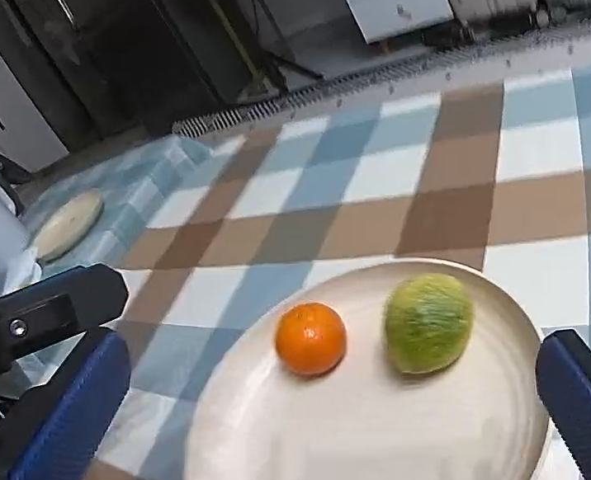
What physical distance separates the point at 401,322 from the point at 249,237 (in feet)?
0.758

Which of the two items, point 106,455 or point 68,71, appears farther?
point 68,71

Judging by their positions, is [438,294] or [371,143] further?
[371,143]

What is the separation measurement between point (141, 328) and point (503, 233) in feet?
0.999

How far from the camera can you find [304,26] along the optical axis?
221.8cm

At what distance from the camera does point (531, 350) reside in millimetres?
218

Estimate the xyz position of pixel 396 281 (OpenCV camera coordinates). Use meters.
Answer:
(0.059, 0.025, 0.295)

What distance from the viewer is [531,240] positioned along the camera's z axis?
288 mm

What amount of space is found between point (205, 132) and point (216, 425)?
1.947 metres

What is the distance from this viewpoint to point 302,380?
295mm

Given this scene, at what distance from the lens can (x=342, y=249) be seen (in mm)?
375

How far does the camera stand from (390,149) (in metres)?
0.442

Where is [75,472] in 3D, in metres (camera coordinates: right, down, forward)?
(-0.044, 0.047, 0.087)

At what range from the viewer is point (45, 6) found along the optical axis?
2145 mm

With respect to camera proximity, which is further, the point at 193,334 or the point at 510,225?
the point at 193,334

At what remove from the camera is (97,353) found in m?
0.103

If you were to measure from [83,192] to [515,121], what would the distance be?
92.5cm

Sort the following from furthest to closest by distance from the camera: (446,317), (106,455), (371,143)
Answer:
(371,143), (106,455), (446,317)

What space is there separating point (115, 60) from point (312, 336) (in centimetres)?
227.8

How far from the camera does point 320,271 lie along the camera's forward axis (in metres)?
0.368

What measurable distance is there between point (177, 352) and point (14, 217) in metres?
0.928

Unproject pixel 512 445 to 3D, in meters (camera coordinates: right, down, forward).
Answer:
(0.095, 0.095, 0.200)

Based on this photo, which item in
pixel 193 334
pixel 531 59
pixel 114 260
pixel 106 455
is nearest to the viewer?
pixel 106 455
